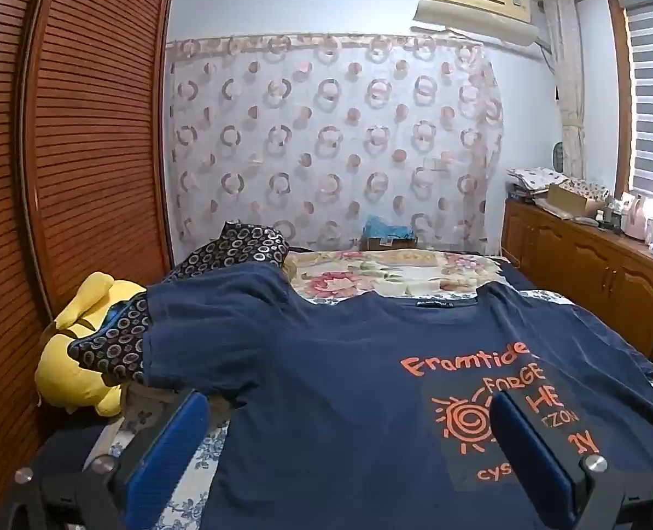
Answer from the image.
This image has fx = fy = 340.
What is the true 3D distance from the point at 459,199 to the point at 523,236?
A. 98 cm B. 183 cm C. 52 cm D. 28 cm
C
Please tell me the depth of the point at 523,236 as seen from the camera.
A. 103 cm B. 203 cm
B
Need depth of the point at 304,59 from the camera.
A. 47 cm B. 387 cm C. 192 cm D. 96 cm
C
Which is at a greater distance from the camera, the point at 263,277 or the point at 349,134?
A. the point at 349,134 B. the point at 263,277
A
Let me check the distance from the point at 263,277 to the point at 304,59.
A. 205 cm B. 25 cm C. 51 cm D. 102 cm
A
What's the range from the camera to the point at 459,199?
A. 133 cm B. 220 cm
B
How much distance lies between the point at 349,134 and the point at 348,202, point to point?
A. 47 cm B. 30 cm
A
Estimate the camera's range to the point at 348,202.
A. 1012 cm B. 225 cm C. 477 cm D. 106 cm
B
